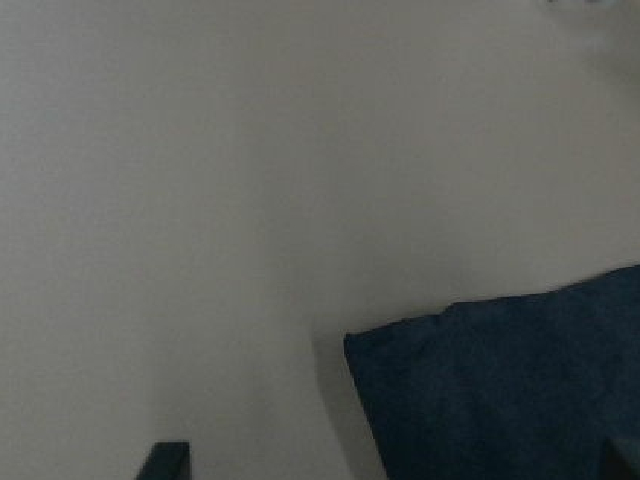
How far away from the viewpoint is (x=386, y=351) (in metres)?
0.281

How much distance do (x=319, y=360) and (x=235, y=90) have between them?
0.134 metres

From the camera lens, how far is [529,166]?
351 mm

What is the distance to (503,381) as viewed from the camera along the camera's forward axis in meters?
0.286

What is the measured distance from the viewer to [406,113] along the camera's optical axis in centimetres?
34.8

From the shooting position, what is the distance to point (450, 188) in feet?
1.092

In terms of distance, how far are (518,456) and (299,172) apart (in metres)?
0.147

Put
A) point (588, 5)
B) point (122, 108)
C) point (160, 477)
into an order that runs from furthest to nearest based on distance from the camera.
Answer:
1. point (588, 5)
2. point (122, 108)
3. point (160, 477)

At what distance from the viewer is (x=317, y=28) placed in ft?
1.176

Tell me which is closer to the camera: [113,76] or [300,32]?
[113,76]

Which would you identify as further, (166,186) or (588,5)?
(588,5)

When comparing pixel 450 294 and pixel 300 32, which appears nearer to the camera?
pixel 450 294

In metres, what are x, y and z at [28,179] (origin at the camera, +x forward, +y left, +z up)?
(0.285, 0.116, 0.024)

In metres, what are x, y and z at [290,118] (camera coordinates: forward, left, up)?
(0.330, 0.014, 0.057)

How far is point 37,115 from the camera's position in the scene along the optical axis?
0.300 metres

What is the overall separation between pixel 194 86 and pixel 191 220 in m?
0.071

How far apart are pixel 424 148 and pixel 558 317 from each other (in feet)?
0.327

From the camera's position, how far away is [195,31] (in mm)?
341

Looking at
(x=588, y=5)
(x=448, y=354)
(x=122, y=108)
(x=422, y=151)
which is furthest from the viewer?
(x=588, y=5)

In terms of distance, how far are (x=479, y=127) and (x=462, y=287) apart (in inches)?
3.65

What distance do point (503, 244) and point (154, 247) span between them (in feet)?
0.511

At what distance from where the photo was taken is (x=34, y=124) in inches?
11.70

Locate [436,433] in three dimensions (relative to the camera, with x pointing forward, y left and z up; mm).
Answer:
(269, -44, -72)
